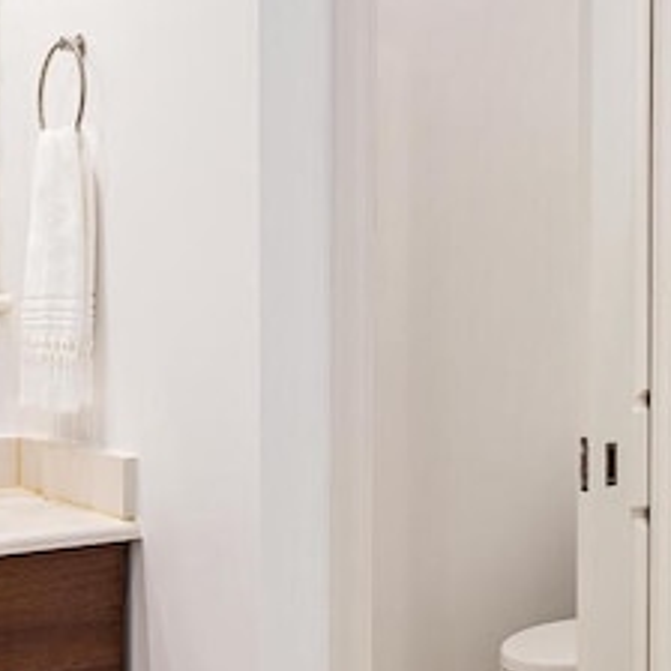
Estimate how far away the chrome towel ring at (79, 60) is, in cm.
220.4
